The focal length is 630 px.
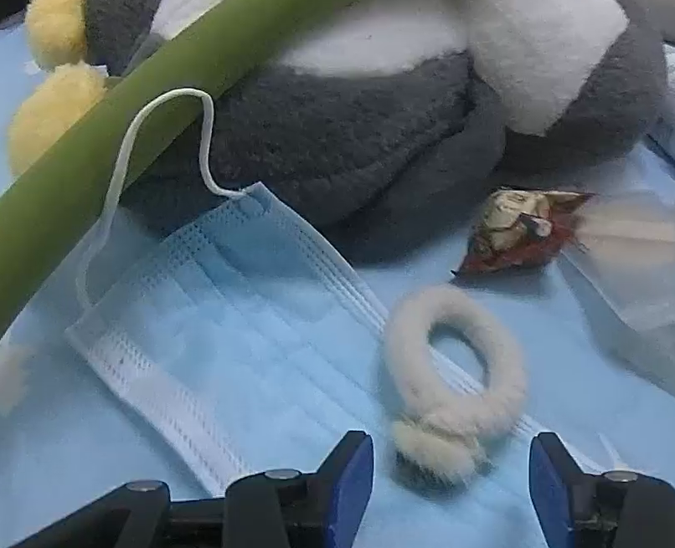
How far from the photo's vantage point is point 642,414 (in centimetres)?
21.0

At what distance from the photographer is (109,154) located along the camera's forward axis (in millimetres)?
169

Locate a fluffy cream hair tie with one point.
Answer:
(455, 371)

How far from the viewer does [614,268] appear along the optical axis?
9.67 inches

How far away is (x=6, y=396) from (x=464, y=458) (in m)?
0.15

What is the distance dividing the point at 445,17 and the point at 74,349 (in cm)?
19.6

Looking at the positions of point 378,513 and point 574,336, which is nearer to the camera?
point 378,513

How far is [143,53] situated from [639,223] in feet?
0.75

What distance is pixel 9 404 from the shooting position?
18.7 centimetres

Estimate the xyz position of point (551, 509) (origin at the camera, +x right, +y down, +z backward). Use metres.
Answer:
(0.041, 0.047, -0.113)

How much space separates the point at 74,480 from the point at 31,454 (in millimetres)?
18

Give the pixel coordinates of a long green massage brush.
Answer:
(136, 94)

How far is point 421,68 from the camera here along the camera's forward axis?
23.6 cm

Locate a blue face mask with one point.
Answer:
(237,312)

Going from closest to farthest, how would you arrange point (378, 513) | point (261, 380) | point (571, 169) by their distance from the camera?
point (378, 513), point (261, 380), point (571, 169)

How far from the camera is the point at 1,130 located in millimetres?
304

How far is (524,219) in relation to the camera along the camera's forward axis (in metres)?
0.24

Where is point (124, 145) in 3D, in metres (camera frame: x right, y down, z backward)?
(-0.060, -0.036, -0.166)

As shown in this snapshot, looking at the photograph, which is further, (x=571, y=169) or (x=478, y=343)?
(x=571, y=169)

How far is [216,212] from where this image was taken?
20.9 centimetres

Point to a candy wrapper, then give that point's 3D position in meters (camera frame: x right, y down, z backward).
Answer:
(522, 220), at (0.073, -0.022, -0.243)

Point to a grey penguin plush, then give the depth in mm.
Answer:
[421,111], 235 mm
